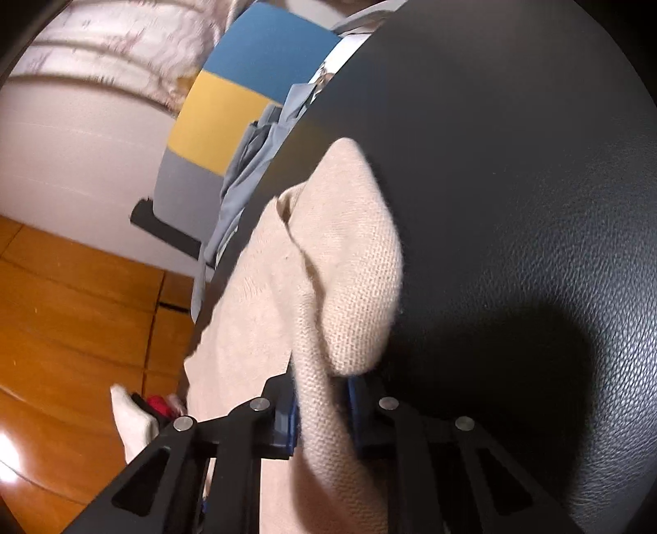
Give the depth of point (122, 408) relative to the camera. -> About 46.2 cm
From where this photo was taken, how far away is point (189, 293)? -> About 148.2 cm
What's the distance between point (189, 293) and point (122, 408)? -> About 110.6 cm
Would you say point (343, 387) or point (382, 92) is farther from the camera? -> Point (382, 92)
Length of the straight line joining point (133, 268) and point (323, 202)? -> About 167.7 cm
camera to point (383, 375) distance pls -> About 10.8 cm
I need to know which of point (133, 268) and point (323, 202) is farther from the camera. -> Point (133, 268)
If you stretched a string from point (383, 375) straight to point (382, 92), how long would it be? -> About 21.9 cm
